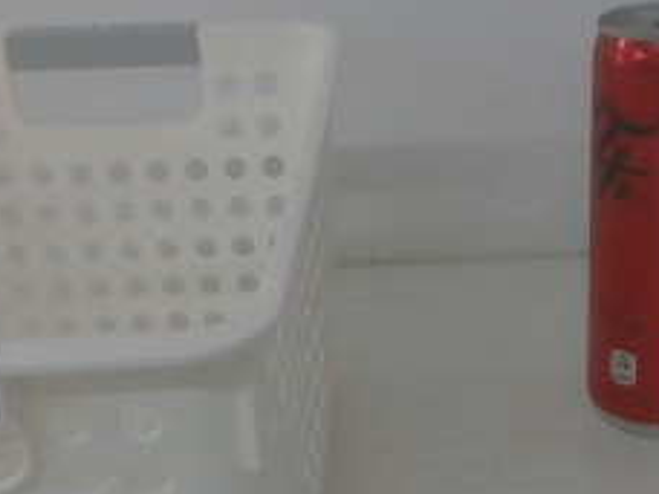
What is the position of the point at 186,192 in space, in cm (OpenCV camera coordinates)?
(-5.5, -2.1, 51.7)

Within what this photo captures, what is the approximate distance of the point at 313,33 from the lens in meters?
0.485

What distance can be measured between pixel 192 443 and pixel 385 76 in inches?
14.19

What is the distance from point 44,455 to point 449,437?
9.70 inches

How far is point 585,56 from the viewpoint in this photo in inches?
23.38

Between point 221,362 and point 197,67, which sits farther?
point 197,67

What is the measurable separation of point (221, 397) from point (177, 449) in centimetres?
1.6

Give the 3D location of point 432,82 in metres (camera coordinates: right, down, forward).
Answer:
(0.047, -0.075, 0.602)

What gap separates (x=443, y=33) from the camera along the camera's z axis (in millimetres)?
592

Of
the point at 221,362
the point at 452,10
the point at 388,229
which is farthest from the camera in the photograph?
the point at 388,229

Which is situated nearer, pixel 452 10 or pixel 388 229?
pixel 452 10

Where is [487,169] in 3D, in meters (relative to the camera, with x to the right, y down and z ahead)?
(0.074, -0.037, 0.620)

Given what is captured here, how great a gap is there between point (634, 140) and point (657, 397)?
100 millimetres

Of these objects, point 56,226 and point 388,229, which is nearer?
point 56,226

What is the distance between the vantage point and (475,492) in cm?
45.4

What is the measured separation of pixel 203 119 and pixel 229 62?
0.082 ft

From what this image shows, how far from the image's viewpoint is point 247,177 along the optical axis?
1.680ft

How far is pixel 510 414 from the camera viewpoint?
19.65 inches

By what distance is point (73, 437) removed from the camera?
0.862 ft

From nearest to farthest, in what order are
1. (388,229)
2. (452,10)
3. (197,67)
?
(197,67) < (452,10) < (388,229)

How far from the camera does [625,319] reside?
1.468ft

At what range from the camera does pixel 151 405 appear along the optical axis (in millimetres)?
259

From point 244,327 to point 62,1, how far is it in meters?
0.370
